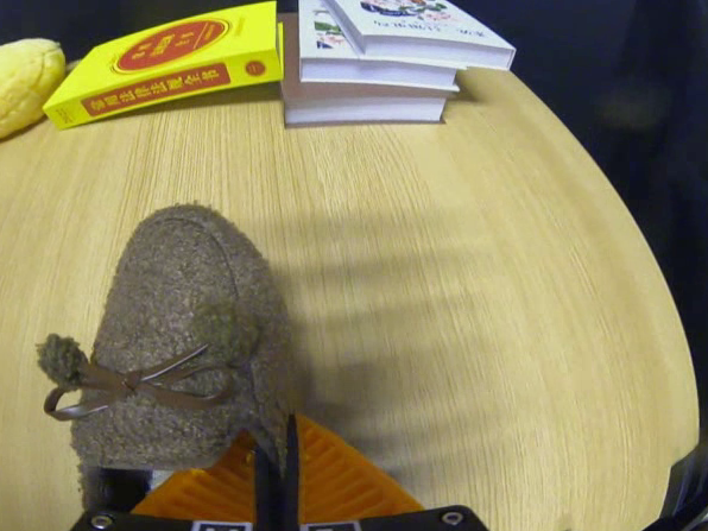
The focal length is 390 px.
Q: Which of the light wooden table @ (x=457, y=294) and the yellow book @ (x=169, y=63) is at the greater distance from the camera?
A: the yellow book
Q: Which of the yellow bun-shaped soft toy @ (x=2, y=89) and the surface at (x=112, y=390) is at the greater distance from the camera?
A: the yellow bun-shaped soft toy @ (x=2, y=89)
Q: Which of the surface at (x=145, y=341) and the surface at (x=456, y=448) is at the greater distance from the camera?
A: the surface at (x=456, y=448)
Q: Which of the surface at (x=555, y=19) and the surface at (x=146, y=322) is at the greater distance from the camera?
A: the surface at (x=555, y=19)
